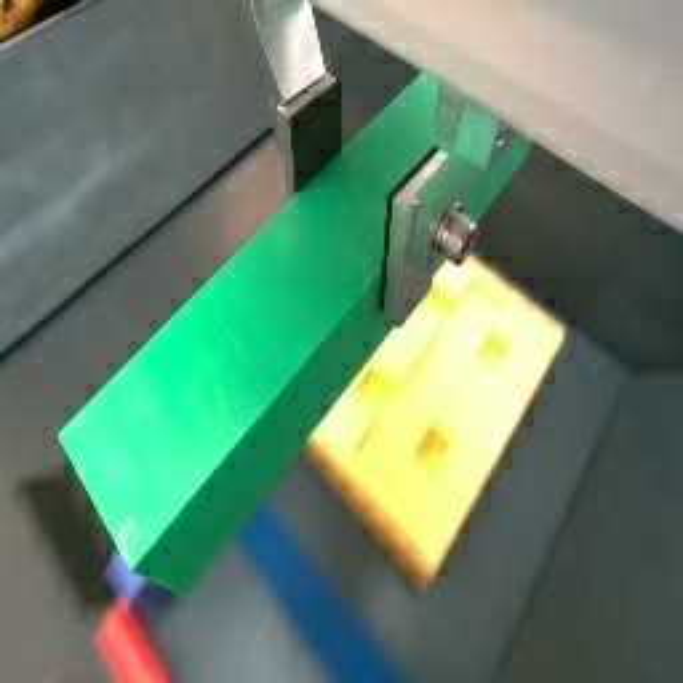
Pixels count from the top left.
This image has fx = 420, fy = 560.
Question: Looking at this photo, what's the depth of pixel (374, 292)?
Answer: around 143 mm

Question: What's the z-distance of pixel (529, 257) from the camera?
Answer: around 479 mm

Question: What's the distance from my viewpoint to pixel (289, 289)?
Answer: around 139 mm

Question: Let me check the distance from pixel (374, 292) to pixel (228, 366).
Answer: around 52 mm

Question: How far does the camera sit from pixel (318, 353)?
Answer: around 132 mm

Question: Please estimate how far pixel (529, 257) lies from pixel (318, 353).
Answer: around 423 mm

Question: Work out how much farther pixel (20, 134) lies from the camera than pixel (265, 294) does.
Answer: around 336 mm

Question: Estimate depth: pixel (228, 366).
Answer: around 127 mm

